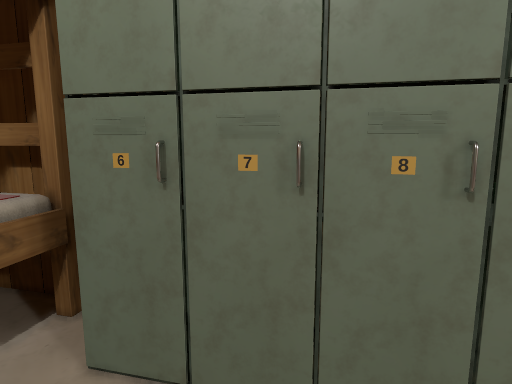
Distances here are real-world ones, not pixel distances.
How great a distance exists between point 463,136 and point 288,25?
1.483 feet

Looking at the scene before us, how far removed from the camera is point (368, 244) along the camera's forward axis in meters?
0.810

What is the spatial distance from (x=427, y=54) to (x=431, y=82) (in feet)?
0.194

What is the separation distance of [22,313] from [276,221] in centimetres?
127.1

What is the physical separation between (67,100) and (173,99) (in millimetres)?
323

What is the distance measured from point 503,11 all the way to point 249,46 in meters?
0.520

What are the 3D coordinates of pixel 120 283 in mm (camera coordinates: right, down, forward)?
(-396, 267, 1002)

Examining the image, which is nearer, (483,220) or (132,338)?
(483,220)

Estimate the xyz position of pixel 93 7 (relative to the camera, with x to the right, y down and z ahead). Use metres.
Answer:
(-0.422, -0.479, 0.891)

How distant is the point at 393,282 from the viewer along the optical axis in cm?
80.9

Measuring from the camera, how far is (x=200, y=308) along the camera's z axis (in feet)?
3.113

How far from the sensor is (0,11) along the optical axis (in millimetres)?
1462

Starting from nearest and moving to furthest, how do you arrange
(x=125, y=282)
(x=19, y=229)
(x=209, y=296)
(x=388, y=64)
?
(x=388, y=64)
(x=209, y=296)
(x=125, y=282)
(x=19, y=229)

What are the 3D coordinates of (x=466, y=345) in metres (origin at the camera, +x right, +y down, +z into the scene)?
(0.484, 0.353, 0.790)

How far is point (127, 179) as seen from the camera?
944 millimetres

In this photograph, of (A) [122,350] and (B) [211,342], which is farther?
(A) [122,350]

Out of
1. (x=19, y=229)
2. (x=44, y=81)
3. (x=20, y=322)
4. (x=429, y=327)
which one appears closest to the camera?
(x=429, y=327)

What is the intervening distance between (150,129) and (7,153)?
3.559ft

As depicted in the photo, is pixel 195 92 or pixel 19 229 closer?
pixel 195 92

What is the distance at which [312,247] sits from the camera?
845 mm

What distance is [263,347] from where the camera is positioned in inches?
36.20

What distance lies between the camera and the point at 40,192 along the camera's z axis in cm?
155.6

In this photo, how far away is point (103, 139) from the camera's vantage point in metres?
0.943
